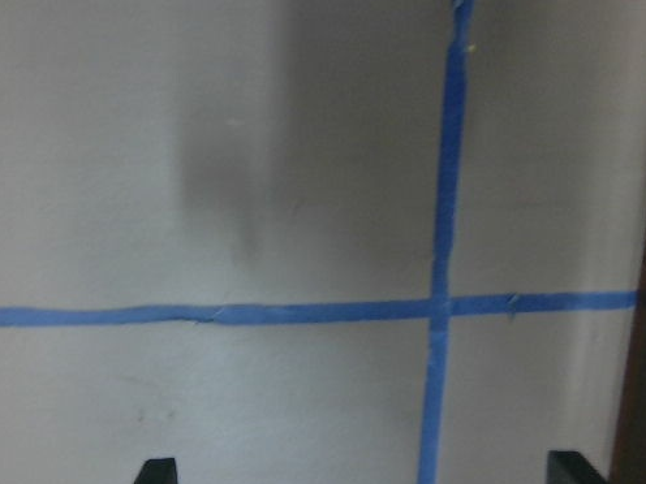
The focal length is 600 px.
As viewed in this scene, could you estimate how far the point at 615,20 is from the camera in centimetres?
28.1

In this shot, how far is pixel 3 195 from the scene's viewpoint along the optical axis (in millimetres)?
257

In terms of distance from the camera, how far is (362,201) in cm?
28.3

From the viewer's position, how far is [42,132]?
254 mm

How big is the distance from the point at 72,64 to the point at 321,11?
4.22 inches

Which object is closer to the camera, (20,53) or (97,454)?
(20,53)

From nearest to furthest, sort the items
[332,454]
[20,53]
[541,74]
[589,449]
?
[20,53]
[541,74]
[332,454]
[589,449]

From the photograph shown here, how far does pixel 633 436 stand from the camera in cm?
32.5

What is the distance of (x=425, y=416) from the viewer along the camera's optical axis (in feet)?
1.02

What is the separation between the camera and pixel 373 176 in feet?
0.92

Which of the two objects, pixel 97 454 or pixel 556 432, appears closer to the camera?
pixel 97 454

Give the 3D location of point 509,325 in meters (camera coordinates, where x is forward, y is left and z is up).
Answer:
(0.308, -0.095, -0.043)

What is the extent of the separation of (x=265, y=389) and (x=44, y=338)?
4.13 inches

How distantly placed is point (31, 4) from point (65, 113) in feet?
0.14

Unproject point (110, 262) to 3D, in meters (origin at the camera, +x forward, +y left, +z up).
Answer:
(0.270, 0.096, -0.009)

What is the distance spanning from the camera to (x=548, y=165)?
293 millimetres

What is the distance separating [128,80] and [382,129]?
0.11m

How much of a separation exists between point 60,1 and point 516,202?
0.22 meters

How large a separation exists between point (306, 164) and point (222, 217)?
46 millimetres

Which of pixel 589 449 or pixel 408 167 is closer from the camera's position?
pixel 408 167

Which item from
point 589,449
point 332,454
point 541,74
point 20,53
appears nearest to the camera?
point 20,53

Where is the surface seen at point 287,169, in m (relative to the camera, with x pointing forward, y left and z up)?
(0.274, 0.016, 0.033)

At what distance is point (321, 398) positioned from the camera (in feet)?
0.99
